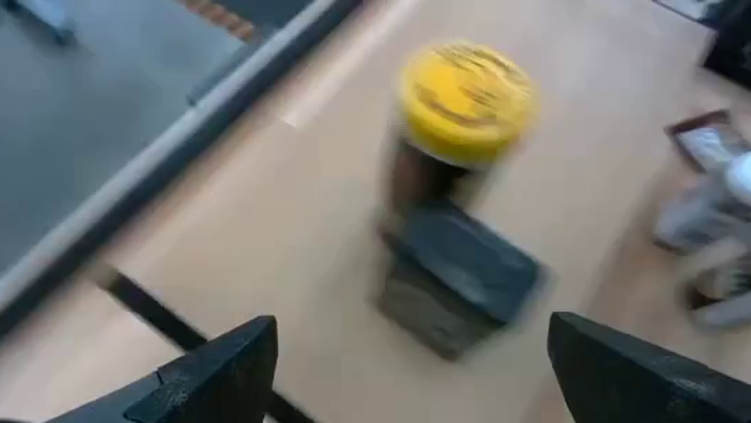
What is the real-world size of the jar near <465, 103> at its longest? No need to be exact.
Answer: 6 cm
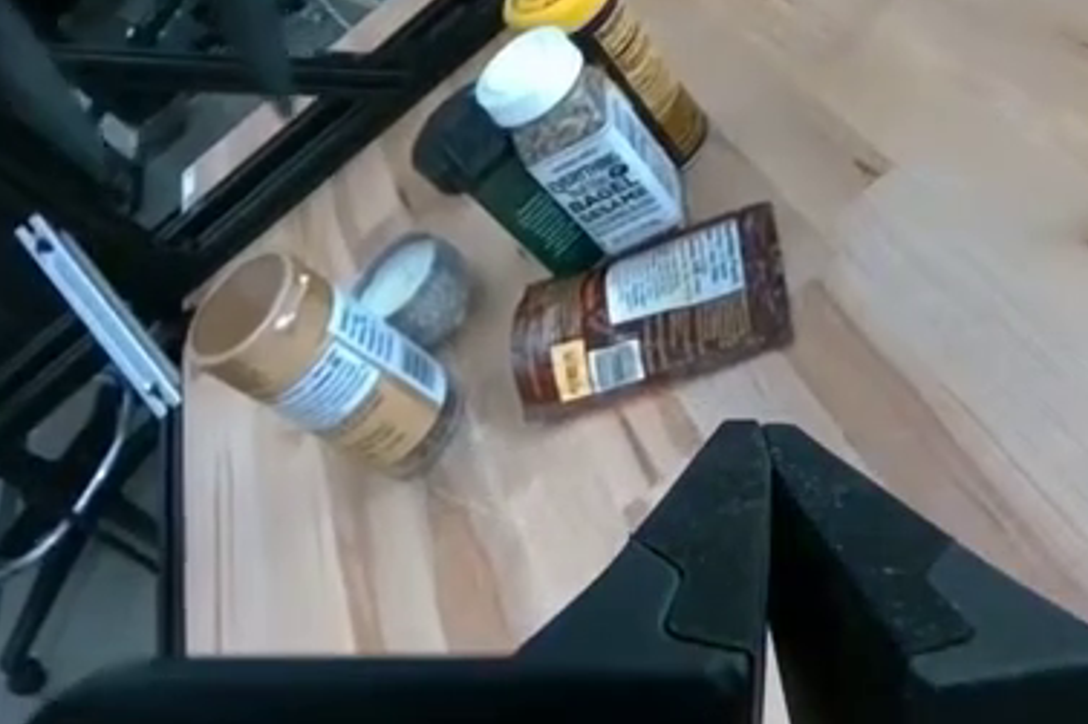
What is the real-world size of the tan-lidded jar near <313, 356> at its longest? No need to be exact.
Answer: 12 cm
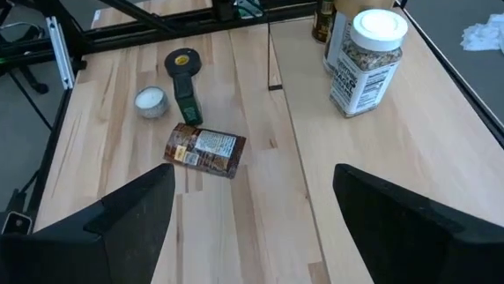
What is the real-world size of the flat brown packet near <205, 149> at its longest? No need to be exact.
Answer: 12 cm
